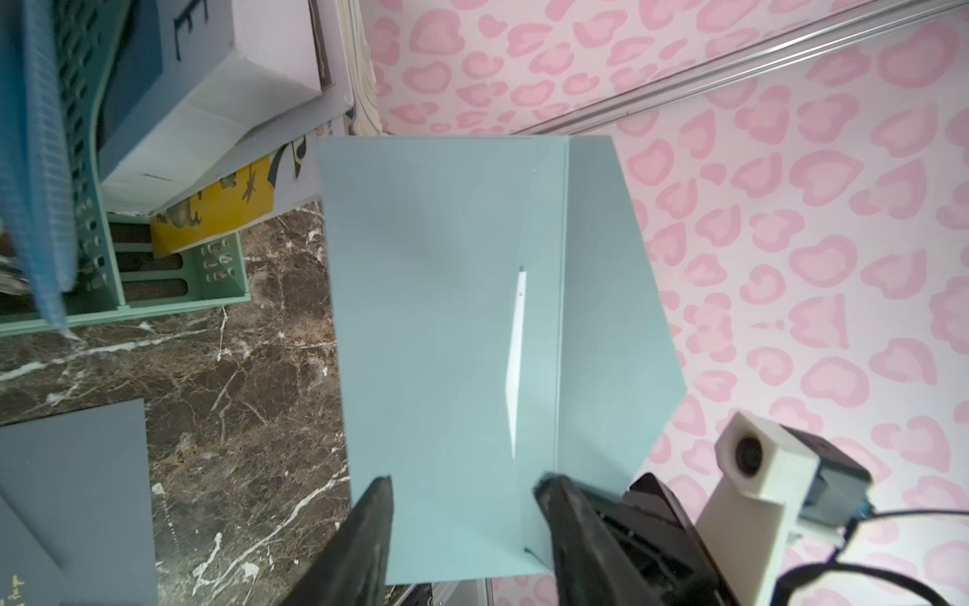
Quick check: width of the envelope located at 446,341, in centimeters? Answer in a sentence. From the image, the width of the envelope located at 446,341 is estimated at 15.4 cm.
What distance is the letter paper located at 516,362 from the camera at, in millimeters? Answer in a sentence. From where the picture was taken, the letter paper located at 516,362 is about 160 mm away.
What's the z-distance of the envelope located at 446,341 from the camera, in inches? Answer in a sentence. Looking through the camera, the envelope located at 446,341 is about 6.2 in away.
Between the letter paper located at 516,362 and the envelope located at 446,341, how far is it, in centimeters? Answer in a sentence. The distance separating the envelope located at 446,341 and the letter paper located at 516,362 is roughly 3.4 cm.
